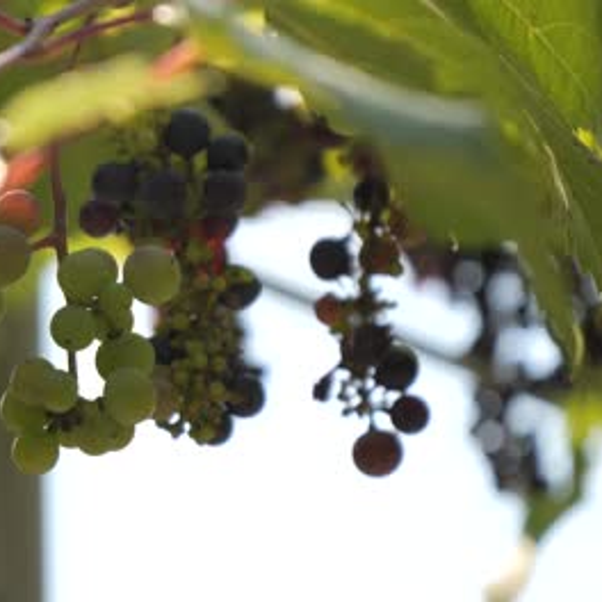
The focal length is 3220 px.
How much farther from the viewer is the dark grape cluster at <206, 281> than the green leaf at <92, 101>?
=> by 256 mm
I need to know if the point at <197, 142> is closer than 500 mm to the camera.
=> no
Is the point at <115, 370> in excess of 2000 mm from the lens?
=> no
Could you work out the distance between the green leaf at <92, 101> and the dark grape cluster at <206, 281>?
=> I get 262 mm.
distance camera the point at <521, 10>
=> Around 998 mm.
